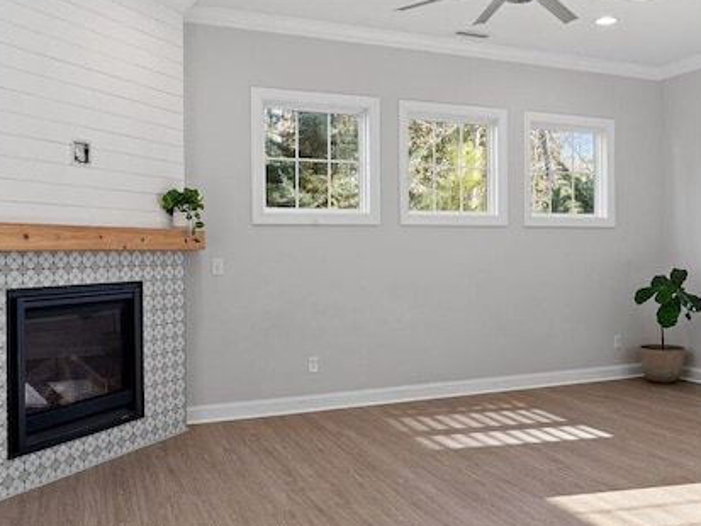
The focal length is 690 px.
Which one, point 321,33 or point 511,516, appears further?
point 321,33

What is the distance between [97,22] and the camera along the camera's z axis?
4.27 meters

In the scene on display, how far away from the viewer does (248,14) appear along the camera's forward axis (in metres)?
5.16

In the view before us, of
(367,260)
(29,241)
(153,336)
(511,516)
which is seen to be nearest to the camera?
(511,516)

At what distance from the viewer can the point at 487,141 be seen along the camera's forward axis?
19.8 feet

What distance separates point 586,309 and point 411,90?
101 inches

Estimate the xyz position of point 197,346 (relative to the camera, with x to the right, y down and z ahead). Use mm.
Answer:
(-1069, 594, 5066)

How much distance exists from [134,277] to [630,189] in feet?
14.9

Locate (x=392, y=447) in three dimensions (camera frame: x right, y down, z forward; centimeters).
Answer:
(27, 115, 434)

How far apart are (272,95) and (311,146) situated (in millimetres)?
493

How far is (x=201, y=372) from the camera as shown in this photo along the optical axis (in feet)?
16.7

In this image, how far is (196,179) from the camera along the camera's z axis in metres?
5.08

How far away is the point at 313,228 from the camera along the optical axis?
5387mm

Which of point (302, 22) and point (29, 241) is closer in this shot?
point (29, 241)

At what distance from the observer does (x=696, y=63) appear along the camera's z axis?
19.9ft

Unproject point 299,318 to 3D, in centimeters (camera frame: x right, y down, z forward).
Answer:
(-38, 42, 534)

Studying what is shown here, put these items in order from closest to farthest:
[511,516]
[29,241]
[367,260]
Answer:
[511,516]
[29,241]
[367,260]

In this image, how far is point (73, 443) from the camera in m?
4.07

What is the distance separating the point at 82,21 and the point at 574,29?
3579 mm

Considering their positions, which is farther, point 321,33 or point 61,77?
point 321,33

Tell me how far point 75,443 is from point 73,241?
113 cm

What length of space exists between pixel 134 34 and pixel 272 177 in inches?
54.7

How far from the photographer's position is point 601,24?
526 centimetres
